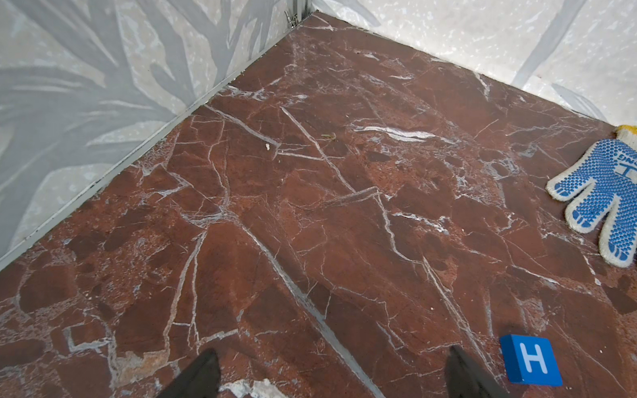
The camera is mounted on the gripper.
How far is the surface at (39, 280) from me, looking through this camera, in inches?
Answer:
8.3 inches
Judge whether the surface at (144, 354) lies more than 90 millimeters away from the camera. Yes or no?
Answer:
Yes
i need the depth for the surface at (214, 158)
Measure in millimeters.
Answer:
285 millimeters
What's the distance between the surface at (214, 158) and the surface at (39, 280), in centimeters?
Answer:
15.9 centimeters
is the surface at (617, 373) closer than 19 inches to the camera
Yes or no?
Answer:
Yes
